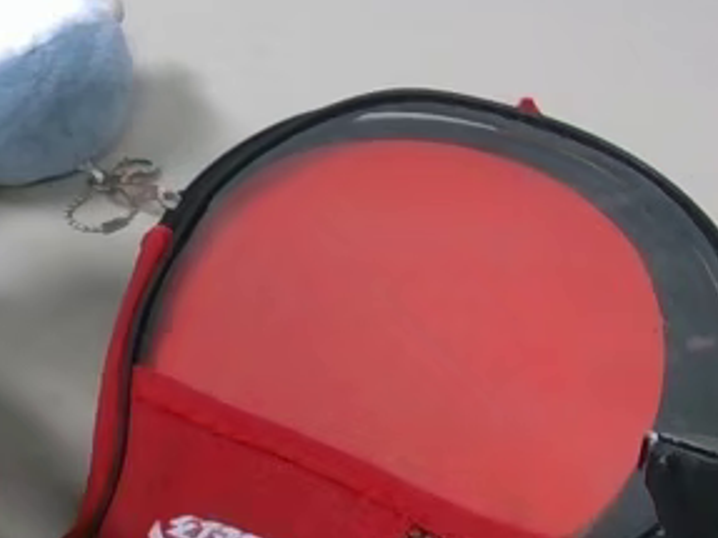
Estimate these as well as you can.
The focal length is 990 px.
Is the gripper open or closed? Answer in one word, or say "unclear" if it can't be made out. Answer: Unclear
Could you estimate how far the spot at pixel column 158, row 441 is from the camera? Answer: 0.243 meters
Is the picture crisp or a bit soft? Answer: The picture is a bit soft, with fine details looking slightly blurred.
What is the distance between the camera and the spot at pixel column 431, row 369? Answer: 0.273 meters
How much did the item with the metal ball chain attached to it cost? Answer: I can't tell what it cost from a photo.
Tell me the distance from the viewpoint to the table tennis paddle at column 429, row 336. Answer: 0.280 meters
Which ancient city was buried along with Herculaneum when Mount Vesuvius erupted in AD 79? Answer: Pompeii was buried along with Herculaneum in that eruption.
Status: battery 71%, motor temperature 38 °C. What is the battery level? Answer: The battery level is 71%.
